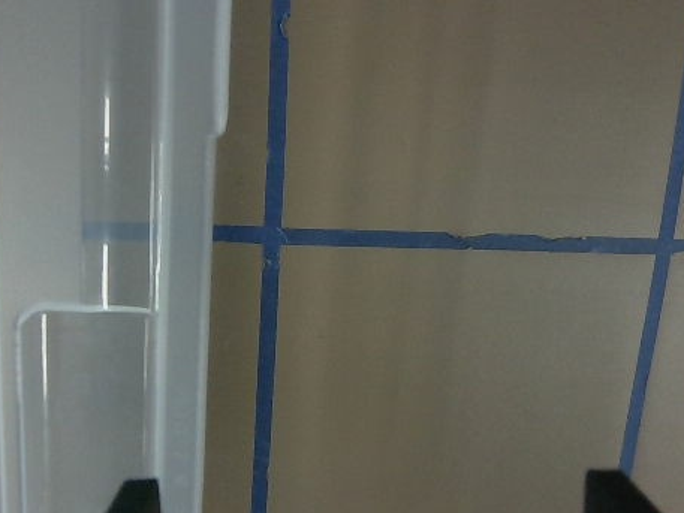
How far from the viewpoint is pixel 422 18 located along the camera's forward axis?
1.212 feet

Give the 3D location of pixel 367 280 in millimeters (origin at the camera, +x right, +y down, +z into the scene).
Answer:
(15, 14, 403)

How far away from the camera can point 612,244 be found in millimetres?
420

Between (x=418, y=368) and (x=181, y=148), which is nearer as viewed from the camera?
(x=181, y=148)

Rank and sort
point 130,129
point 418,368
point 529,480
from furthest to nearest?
point 529,480 → point 418,368 → point 130,129

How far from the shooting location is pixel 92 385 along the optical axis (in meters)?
0.396

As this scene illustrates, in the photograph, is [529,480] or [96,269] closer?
[96,269]

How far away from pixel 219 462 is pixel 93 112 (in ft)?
0.710

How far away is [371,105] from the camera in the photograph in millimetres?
377

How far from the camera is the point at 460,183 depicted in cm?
39.6

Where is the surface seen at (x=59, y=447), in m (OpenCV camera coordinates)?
(-0.165, 0.112, 0.403)

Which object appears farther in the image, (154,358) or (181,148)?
(154,358)

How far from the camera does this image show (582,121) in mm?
398

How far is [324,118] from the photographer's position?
37.5 centimetres

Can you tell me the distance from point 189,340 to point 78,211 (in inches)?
3.72

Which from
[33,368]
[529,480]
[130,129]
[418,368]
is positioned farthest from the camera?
[529,480]

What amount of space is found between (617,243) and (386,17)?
0.191 m

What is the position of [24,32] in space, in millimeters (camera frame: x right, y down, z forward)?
(-159, -113, 341)

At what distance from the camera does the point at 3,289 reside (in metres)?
0.374

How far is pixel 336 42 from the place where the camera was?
1.200ft

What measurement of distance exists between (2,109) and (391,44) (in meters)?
0.205

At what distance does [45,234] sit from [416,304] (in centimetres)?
21.2

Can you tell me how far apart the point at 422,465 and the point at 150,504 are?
1.077 feet
